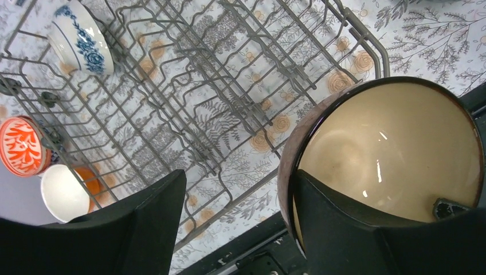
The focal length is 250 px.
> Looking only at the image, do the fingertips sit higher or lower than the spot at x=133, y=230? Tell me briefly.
In the image, the fingertips appear higher than the spot at x=133, y=230.
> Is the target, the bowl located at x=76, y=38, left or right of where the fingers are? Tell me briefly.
Left, that's it.
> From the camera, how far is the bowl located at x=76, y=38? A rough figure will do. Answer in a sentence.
I'd say 35 centimetres.
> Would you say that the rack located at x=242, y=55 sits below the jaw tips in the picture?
No.
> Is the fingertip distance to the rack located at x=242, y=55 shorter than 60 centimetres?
yes
